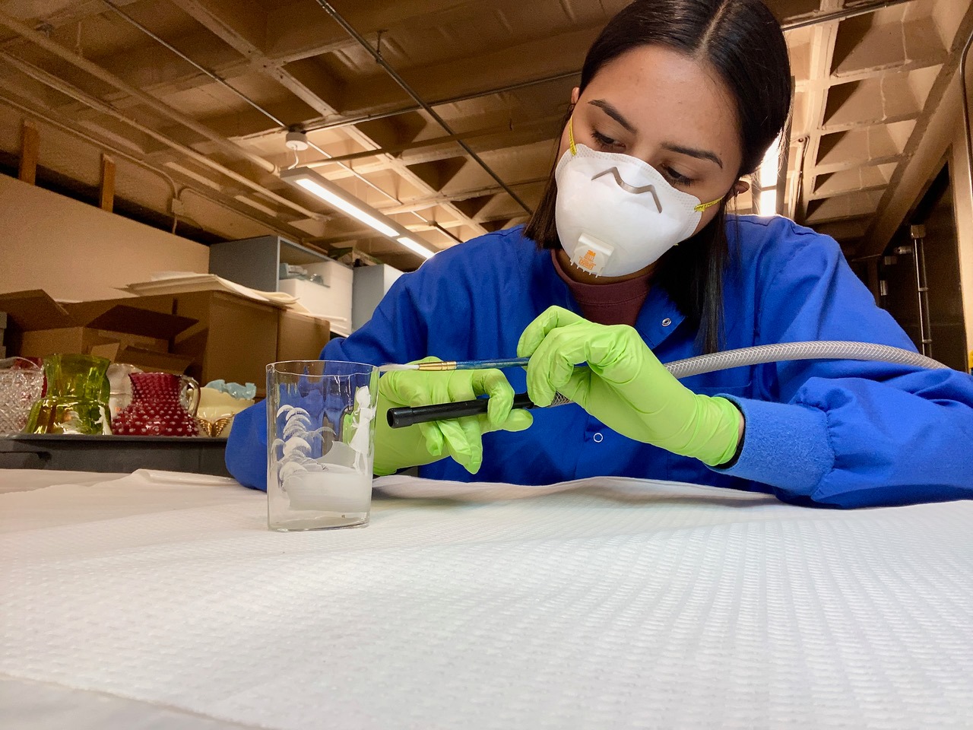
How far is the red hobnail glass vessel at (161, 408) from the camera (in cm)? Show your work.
Endpoints: (111, 424), (197, 424)
Real size ≈ 21.0 cm
Apparent size = 197 − 111 = 86 px
Focal length ≈ 640 px
Distance from the camera = focal length × real size ÷ apparent size = 640 × 21.0 ÷ 86 = 156.3 cm
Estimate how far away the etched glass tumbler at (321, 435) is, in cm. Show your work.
Endpoints: (319, 360), (319, 529)
Real size ≈ 14.9 cm
Apparent size = 529 − 360 = 169 px
Distance from the camera = focal length × real size ÷ apparent size = 640 × 14.9 ÷ 169 = 56.4 cm
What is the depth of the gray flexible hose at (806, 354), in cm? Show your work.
Endpoints: (665, 366), (926, 356)
Real size ≈ 34.6 cm
Apparent size = √((926 − 665)² + (366 − 356)²) = 261 px
Distance from the camera = focal length × real size ÷ apparent size = 640 × 34.6 ÷ 261 = 84.8 cm
